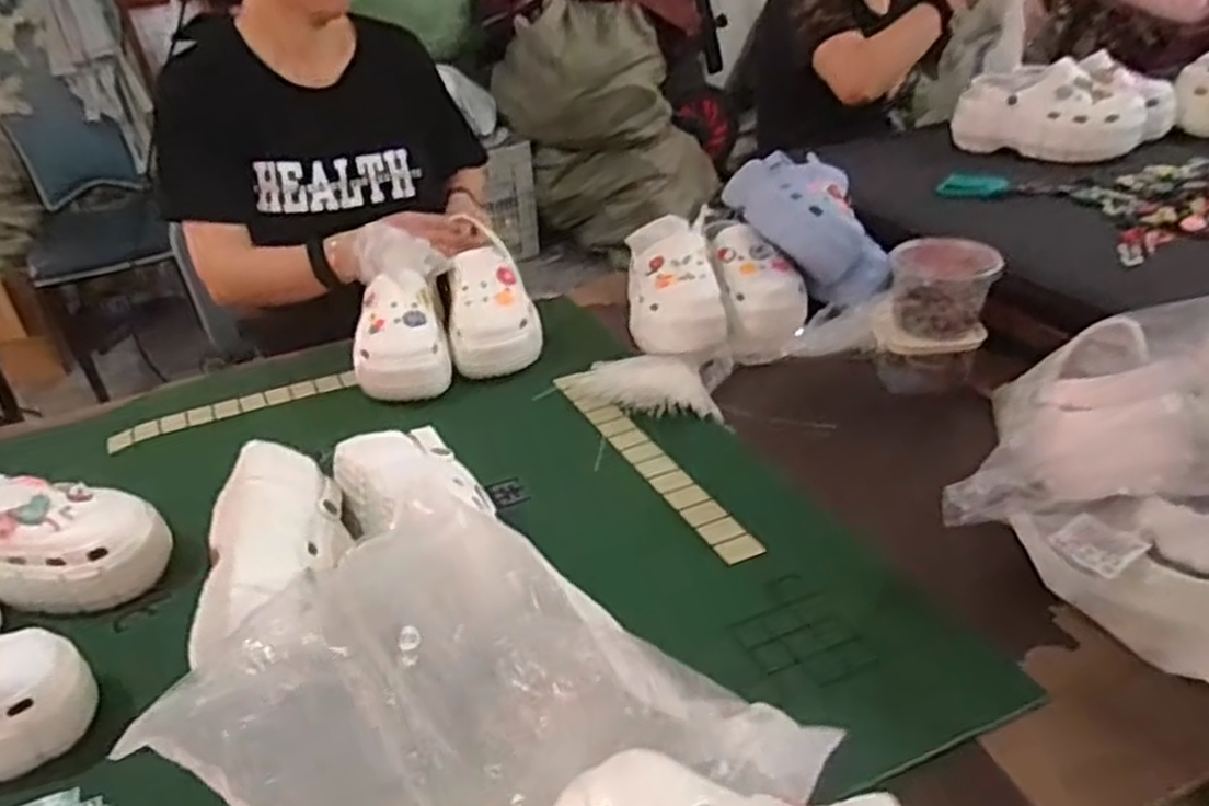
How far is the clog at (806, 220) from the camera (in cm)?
110.9
